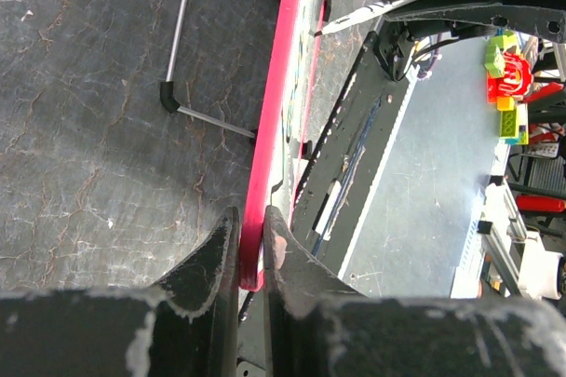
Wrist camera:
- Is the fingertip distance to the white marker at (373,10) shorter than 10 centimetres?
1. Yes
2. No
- 2
